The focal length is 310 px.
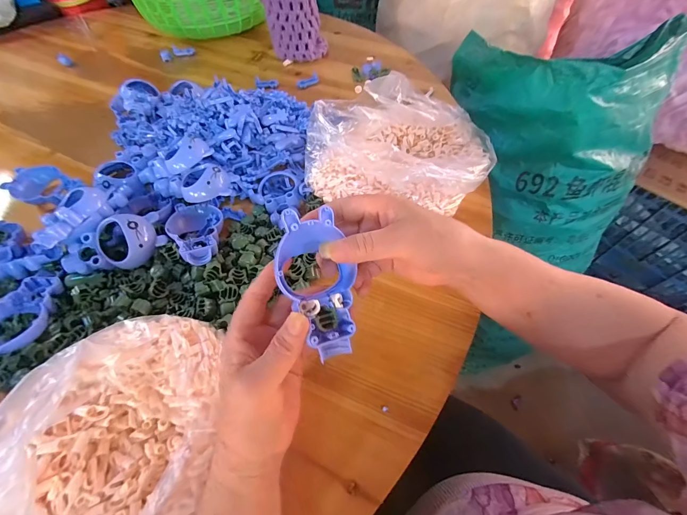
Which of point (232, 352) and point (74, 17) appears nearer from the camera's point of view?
point (232, 352)

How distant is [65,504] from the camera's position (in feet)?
0.727

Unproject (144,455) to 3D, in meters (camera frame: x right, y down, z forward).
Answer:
(-0.157, 0.156, 0.246)

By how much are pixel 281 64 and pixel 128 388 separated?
0.589 meters

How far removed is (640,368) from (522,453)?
267 mm

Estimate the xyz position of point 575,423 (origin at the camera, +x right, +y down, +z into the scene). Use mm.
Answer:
(653, 468, 878)

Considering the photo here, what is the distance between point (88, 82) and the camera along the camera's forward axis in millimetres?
589

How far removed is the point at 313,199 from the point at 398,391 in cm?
24.3

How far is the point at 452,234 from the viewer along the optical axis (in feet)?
0.719

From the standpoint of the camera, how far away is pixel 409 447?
0.263 metres

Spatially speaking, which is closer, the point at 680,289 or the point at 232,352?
the point at 232,352

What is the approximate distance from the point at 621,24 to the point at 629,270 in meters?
0.733

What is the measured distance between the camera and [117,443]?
0.827 feet

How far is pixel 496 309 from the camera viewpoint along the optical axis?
0.862 ft

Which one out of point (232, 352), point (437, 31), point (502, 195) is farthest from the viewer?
point (437, 31)

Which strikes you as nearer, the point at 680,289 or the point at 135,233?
the point at 135,233

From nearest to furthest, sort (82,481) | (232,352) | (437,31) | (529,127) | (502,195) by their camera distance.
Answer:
(232,352) < (82,481) < (529,127) < (502,195) < (437,31)

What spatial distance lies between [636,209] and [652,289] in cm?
27.5

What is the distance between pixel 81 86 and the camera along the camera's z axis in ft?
1.914

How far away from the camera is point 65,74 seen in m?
0.604

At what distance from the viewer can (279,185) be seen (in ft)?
1.389

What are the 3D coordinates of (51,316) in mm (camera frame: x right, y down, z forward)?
(-298, 60, 317)

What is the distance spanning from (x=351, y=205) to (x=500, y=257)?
0.117 m
